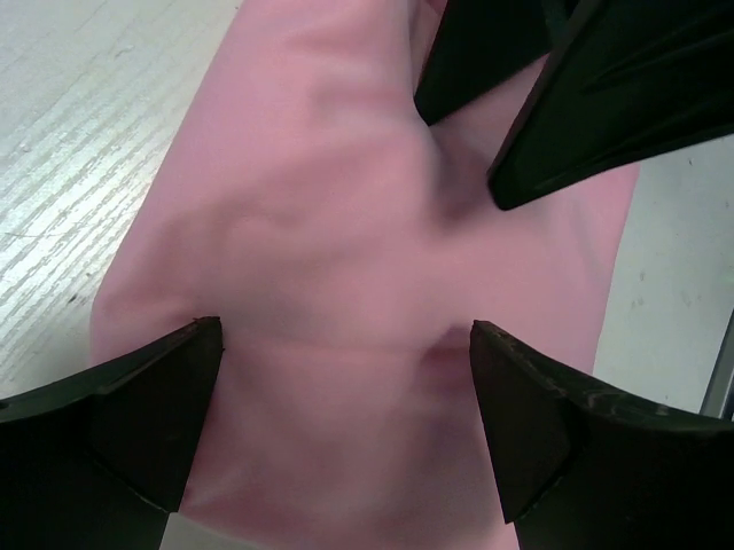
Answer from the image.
<question>Can you tell how far the spot at column 291, row 422 is from the camera?</question>
<answer>14.2 cm</answer>
<question>From the camera's viewpoint, is the spot at column 179, row 405 closer in than the pink cloth located at column 333, row 229? Return a boolean.</question>
<answer>True</answer>
<question>distance from the pink cloth located at column 333, row 229 to the spot at column 286, row 196?</question>
<answer>1.9 cm</answer>
<question>Need depth of the spot at column 252, row 69 from the camera.</question>
<answer>15.7 cm</answer>
<question>Depth estimate for the spot at column 499, row 332, please.</question>
<answer>12.8 cm</answer>
<question>So how far away from us is the spot at column 286, row 196 in this picture?</question>
<answer>14.6 cm</answer>
